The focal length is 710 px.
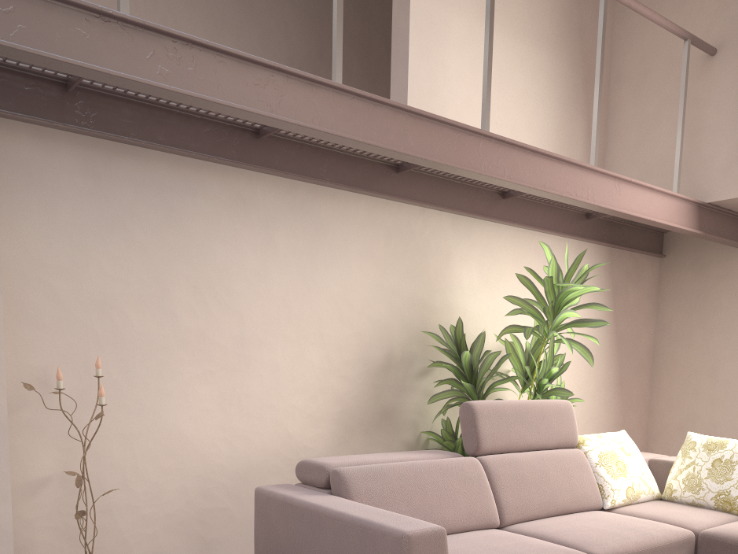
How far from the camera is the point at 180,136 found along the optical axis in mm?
3535

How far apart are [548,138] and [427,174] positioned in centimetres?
127

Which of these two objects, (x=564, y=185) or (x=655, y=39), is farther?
(x=655, y=39)

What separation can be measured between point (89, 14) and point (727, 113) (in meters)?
3.96

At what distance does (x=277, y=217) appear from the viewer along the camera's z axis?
12.5 ft

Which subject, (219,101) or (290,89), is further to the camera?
(290,89)

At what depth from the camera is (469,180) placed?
4.59 metres

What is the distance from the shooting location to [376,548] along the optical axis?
2.18 meters

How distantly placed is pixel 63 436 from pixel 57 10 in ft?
5.25

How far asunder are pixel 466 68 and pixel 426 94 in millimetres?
390

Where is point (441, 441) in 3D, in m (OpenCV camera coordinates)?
(0.43, 0.96, 4.18)

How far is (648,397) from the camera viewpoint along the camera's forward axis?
18.9ft

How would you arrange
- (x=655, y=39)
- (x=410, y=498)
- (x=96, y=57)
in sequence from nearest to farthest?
(x=96, y=57)
(x=410, y=498)
(x=655, y=39)

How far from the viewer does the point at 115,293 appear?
129 inches

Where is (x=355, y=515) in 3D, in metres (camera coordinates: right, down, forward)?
(-0.05, 0.79, 2.32)

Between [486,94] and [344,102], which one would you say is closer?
[344,102]

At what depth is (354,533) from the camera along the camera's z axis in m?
2.27

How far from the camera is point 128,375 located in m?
3.27

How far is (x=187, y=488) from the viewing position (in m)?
3.36

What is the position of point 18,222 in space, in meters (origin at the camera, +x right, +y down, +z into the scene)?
(-1.42, -0.20, 3.09)

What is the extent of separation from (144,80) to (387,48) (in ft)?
14.1

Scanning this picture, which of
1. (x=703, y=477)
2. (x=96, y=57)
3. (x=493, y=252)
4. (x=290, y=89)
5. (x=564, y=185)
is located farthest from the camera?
(x=493, y=252)

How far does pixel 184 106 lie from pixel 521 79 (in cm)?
249
